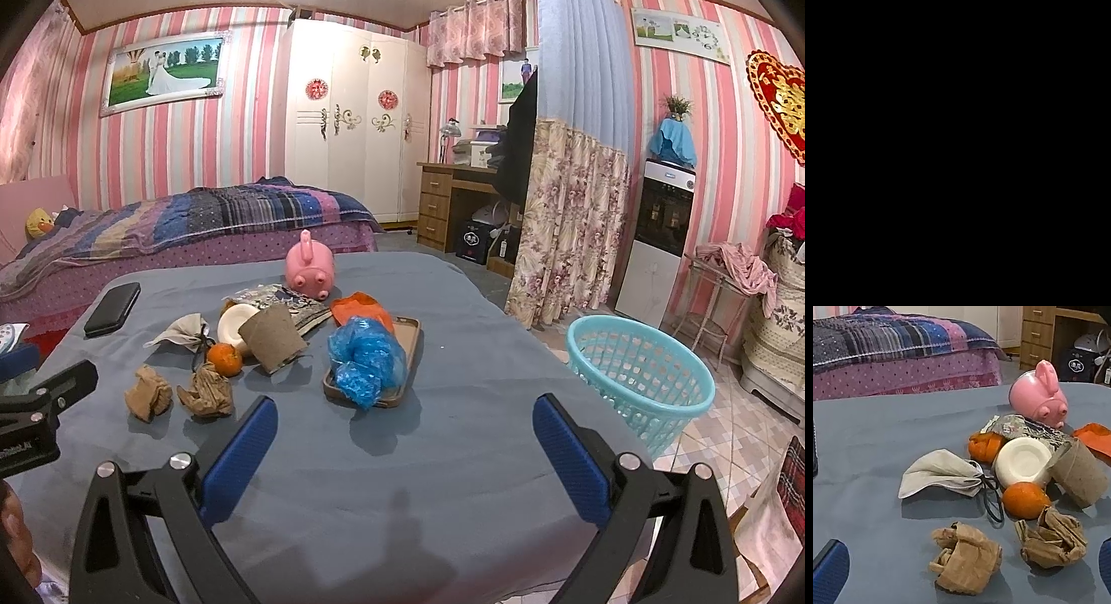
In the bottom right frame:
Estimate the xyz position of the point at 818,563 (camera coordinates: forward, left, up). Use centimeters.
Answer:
(9.2, 4.9, -3.7)

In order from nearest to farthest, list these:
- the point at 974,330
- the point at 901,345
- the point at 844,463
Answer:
the point at 844,463 → the point at 901,345 → the point at 974,330

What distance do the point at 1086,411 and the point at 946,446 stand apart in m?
0.266

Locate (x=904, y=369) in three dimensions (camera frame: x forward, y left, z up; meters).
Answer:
(1.211, 0.236, 0.350)

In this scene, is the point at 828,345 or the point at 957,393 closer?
the point at 957,393

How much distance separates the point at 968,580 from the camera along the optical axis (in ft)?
0.656

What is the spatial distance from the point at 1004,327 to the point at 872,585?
3.246 meters

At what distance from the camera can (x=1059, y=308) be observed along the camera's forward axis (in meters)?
2.168

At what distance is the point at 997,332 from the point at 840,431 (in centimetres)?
296.2

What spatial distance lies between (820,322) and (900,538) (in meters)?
2.155

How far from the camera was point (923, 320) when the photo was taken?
135.2 centimetres

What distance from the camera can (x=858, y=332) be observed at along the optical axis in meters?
1.151

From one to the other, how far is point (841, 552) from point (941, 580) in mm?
110

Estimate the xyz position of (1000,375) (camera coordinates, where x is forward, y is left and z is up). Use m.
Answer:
(1.437, -0.186, 0.381)

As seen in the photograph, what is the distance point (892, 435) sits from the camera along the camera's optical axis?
40.8 cm

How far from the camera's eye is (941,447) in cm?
38.3

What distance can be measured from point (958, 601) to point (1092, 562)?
0.378 feet

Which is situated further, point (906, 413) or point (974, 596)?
point (906, 413)

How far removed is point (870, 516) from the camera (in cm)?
27.5

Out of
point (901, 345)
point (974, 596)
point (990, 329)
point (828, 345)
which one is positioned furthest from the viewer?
point (990, 329)

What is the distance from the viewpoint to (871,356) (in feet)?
3.650

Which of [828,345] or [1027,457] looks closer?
[1027,457]

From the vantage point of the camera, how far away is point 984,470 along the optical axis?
0.345 m
